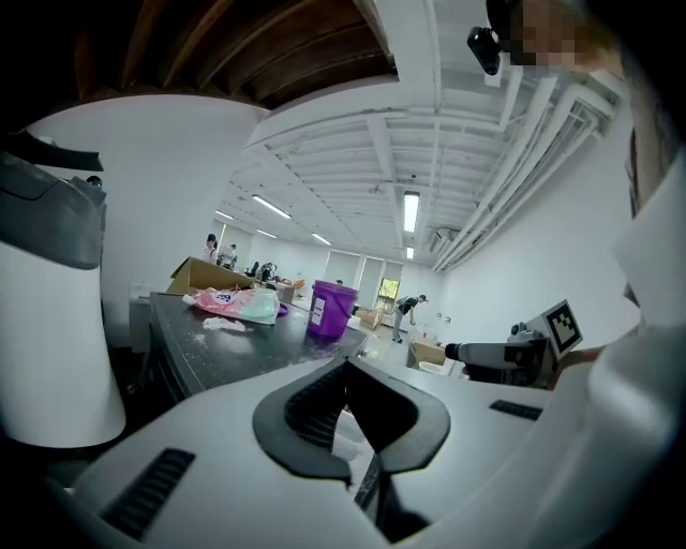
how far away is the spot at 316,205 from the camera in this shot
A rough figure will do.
11ft

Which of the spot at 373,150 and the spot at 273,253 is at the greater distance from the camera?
The spot at 273,253

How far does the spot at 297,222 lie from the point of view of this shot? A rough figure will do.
13ft

